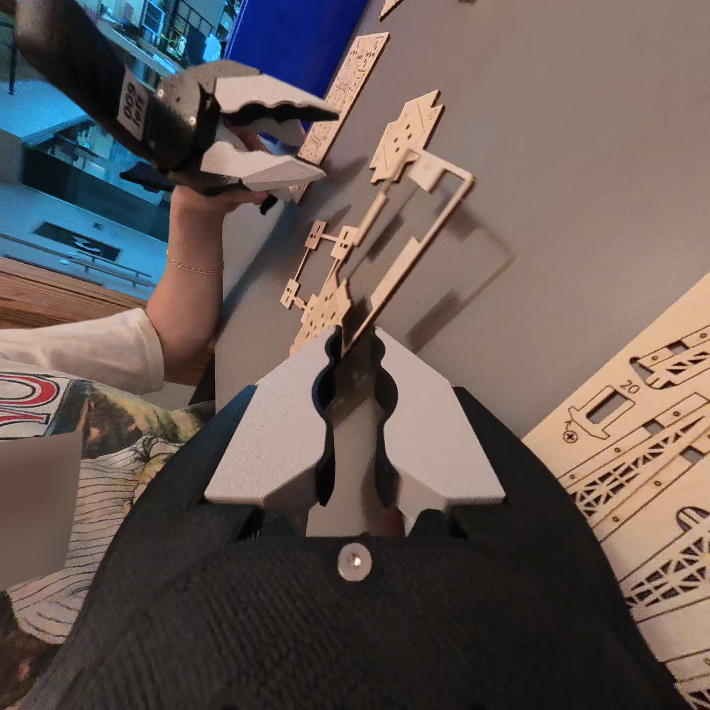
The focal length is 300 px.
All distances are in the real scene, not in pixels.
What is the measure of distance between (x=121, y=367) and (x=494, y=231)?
0.479m

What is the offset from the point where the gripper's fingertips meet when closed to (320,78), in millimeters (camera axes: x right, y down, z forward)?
(-41, -315, 203)

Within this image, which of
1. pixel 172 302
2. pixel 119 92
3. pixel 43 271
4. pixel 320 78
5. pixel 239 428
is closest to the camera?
pixel 239 428

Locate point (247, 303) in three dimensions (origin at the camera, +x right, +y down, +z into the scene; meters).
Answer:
(-0.140, -0.067, 0.387)

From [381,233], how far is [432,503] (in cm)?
17.4

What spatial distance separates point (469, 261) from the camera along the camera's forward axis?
5.48 inches

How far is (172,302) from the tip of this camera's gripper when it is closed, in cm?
36.7

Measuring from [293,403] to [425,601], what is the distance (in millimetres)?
56

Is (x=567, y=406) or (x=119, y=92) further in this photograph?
(x=119, y=92)

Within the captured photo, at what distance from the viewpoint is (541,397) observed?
0.333 ft

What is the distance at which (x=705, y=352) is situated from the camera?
0.244 feet

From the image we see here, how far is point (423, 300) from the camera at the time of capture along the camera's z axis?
0.506 feet

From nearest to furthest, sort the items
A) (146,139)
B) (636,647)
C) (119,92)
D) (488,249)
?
1. (636,647)
2. (488,249)
3. (119,92)
4. (146,139)

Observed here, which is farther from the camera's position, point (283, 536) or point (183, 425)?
point (183, 425)

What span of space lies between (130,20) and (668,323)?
7093 mm

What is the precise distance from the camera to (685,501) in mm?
71

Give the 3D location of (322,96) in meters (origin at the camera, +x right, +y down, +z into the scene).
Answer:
(-0.041, -0.320, 0.369)

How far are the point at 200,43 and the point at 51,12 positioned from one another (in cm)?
662.8

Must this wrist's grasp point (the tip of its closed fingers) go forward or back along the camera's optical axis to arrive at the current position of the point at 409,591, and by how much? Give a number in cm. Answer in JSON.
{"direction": "back", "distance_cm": 10.6}

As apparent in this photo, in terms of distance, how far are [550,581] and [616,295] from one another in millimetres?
86

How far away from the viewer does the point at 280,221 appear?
373 mm

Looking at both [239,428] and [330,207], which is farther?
[330,207]

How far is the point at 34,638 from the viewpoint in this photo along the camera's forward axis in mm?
205

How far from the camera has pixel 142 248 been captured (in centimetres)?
440.5

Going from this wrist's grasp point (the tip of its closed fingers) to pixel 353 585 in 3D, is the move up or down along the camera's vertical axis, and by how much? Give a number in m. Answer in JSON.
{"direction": "down", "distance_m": 0.051}

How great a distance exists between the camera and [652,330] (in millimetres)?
83

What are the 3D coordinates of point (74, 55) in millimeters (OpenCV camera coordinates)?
(-168, -179, 178)
